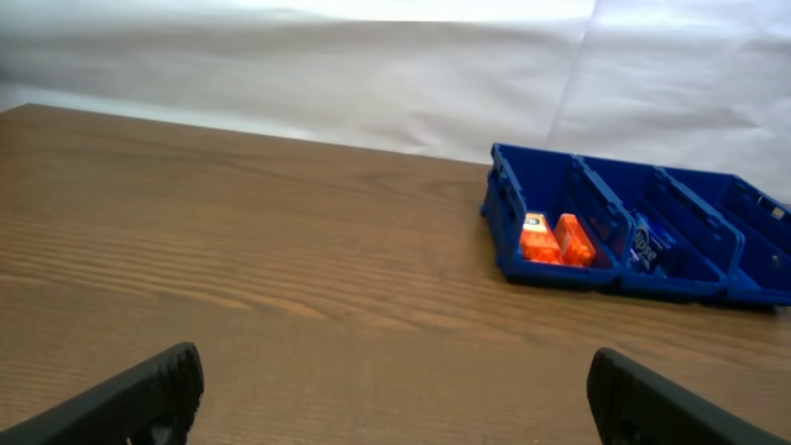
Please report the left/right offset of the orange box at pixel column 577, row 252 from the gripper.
The side-to-side move that centers the gripper on the orange box at pixel column 577, row 252 is 16.0 centimeters right.
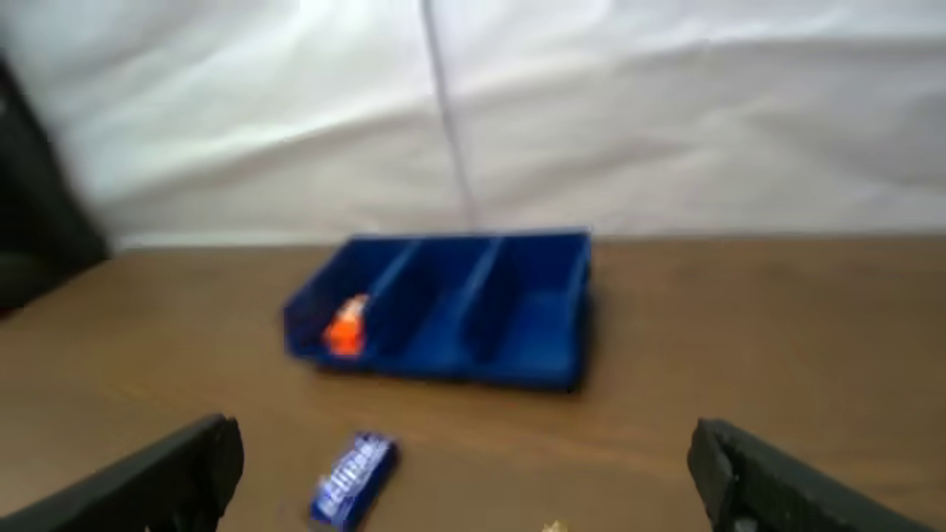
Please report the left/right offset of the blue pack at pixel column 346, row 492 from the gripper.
The side-to-side move that centers the gripper on the blue pack at pixel column 346, row 492 is 9.4 centimeters left.
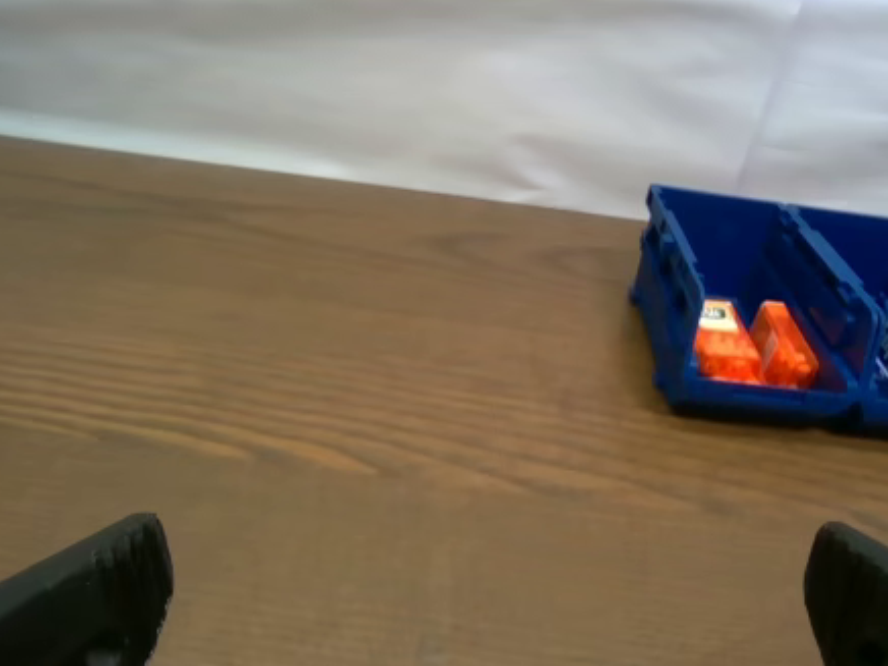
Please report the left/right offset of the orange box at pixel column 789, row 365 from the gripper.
The side-to-side move that centers the gripper on the orange box at pixel column 789, row 365 is 16.0 centimeters right.
